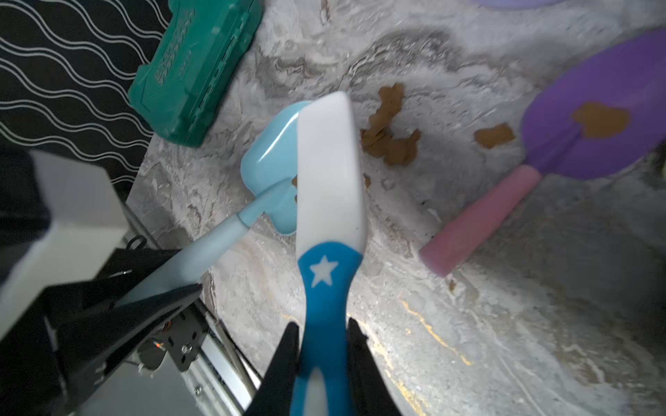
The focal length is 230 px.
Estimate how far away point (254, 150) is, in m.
0.178
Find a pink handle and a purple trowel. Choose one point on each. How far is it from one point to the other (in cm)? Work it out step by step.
Pink handle: at (466, 233), depth ≈ 17.3 cm
Purple trowel: at (556, 146), depth ≈ 17.7 cm
Gap in the image plane ≈ 9.4 cm
Depth gap = 17.7 - 17.3 = 0.4 cm
Straight-line distance = √(gap in the image plane² + depth gap²) = √(9.4² + 0.4²) = 9.4 cm
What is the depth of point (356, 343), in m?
0.076
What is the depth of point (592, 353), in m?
0.156
